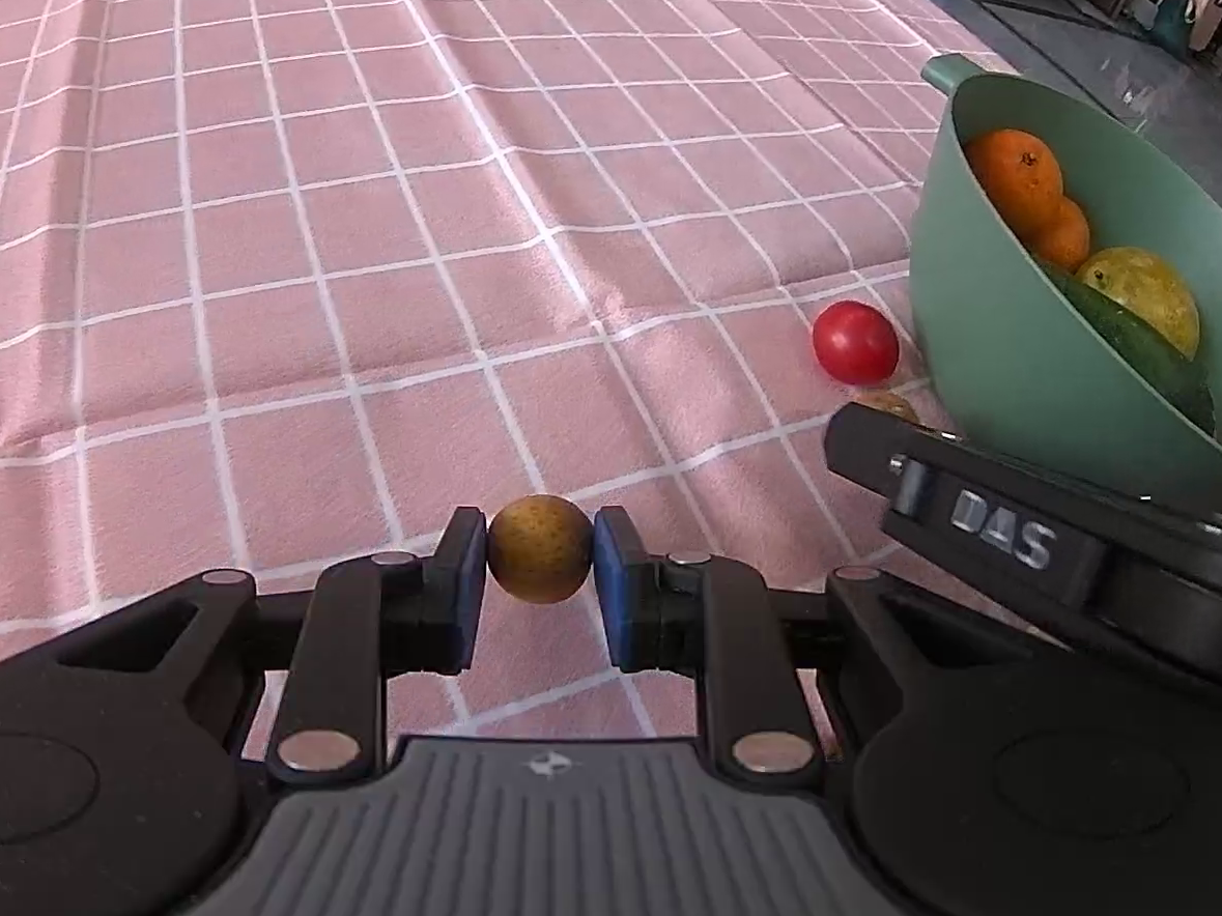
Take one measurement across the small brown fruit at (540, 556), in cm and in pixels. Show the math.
Physical size ≈ 2.1 cm
Edges: (540, 494), (540, 604)
Size in pixels = 604 - 494 = 110 px
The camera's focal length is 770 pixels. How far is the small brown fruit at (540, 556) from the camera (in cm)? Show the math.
Distance from the camera = focal length * physical size / size in pixels = 770 * 2.1 / 110 = 14.7 cm
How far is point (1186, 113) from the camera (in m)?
1.977
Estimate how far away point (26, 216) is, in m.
0.228
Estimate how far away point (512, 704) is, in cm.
16.3
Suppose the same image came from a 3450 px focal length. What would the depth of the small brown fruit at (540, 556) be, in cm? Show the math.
Distance from the camera = focal length * physical size / size in pixels = 3450 * 2.1 / 110 = 65.9 cm
